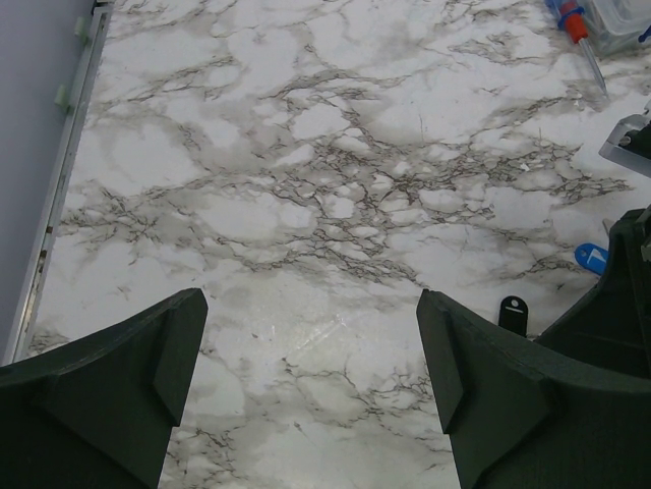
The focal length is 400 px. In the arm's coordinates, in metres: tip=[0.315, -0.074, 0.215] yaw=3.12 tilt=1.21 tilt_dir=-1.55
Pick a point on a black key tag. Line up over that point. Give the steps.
Black key tag: at (514, 311)
Going straight down, the gripper lands at: (344, 349)
Gap right in the image ≈ 0.140 m
Gap up in the image ≈ 0.029 m
Image right, in the arm's axes = (cos(yaw), sin(yaw)) = (cos(3.12), sin(3.12)) = (-1.000, 0.022)
Image up, in the arm's axes = (-sin(yaw), cos(yaw)) = (-0.022, -1.000)
Move = gap right × image right + gap up × image up = 0.140 × (-1.000, 0.022) + 0.029 × (-0.022, -1.000) = (-0.141, -0.026) m
New position = tip + move = (0.315, -0.074) + (-0.141, -0.026) = (0.174, -0.100) m
Length of the move = √((-0.141)² + (-0.026)²) = 0.143 m
Lined up before moving (within 0.02 m)? 0.143 ≥ 0.02, so no
